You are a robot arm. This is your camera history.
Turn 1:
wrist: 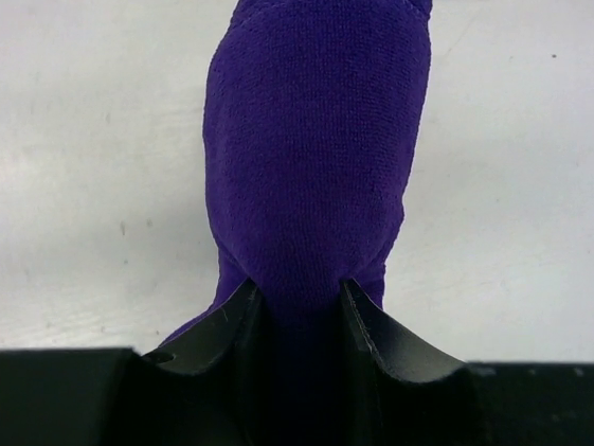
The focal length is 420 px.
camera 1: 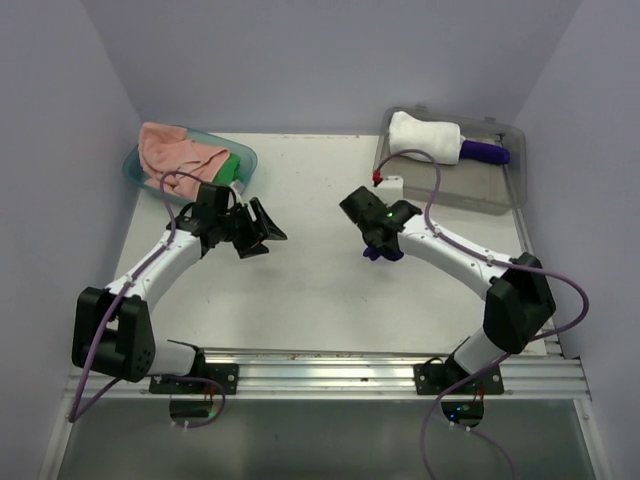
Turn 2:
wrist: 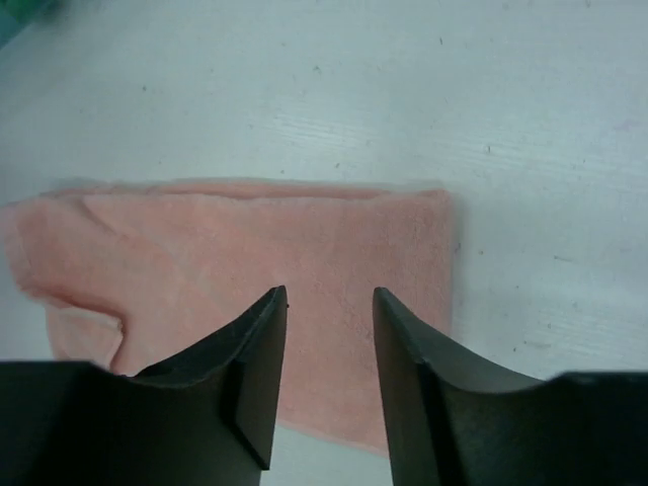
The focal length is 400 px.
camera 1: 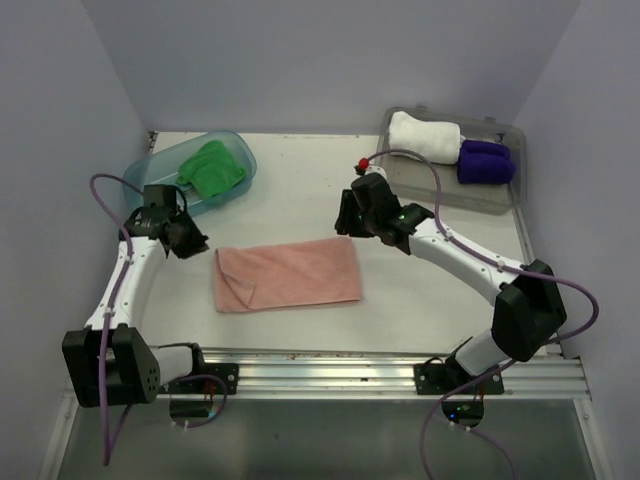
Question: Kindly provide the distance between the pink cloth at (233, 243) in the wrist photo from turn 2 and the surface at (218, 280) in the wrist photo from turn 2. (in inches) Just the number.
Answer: 1.4

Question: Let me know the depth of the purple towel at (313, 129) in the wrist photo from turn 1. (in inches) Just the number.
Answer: 4.3

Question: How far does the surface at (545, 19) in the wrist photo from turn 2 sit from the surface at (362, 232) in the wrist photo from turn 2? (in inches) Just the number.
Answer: 6.7

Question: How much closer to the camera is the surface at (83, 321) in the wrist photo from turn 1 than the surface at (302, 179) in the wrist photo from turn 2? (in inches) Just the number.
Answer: 1.8

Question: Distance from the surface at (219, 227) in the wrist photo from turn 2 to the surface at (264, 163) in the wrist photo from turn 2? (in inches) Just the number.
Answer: 2.6

